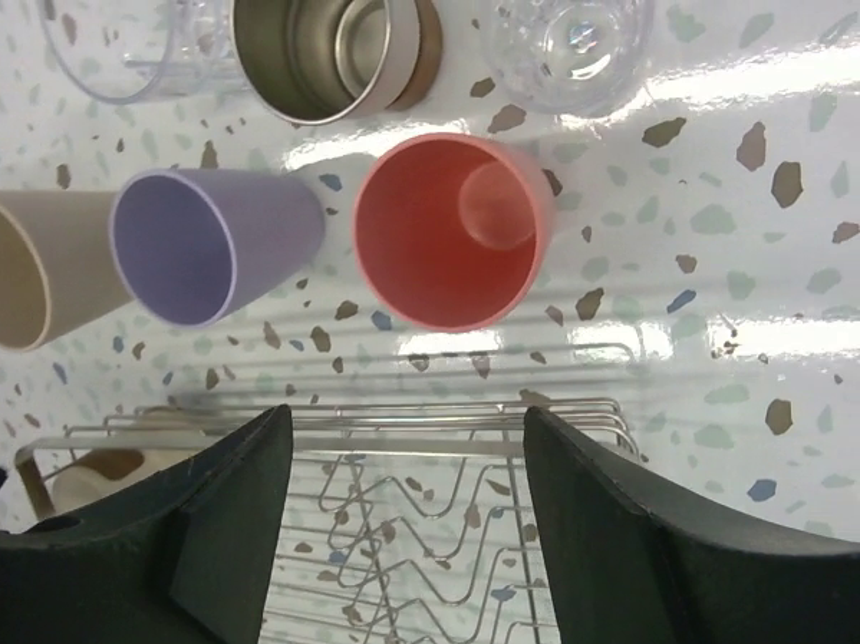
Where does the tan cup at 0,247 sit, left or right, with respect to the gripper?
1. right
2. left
2.
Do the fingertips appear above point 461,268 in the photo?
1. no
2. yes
1.
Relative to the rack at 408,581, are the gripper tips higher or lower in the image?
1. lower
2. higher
2.
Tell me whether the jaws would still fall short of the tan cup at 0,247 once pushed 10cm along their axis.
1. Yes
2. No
1.
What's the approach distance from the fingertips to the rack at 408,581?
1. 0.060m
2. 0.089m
1.
